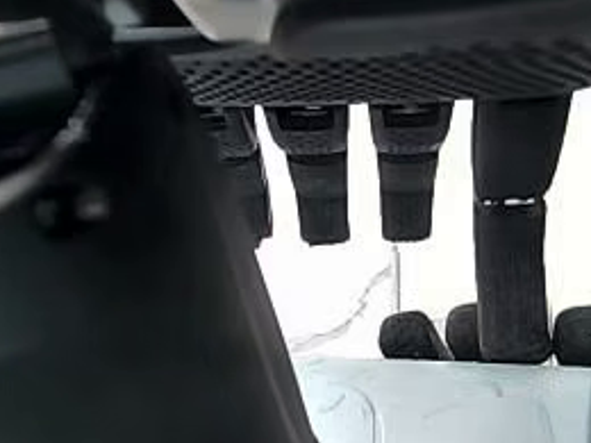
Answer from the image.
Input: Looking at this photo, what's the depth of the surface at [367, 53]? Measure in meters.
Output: Approx. 0.063 m.
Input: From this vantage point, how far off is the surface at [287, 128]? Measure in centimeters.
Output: Approx. 14.3 cm.
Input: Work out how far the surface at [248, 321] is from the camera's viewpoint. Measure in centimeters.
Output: Approx. 6.0 cm.
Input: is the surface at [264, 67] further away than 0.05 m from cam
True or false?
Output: True.
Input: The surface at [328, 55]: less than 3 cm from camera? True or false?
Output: False.
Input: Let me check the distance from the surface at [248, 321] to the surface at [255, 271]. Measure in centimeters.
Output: Approx. 0.5 cm.
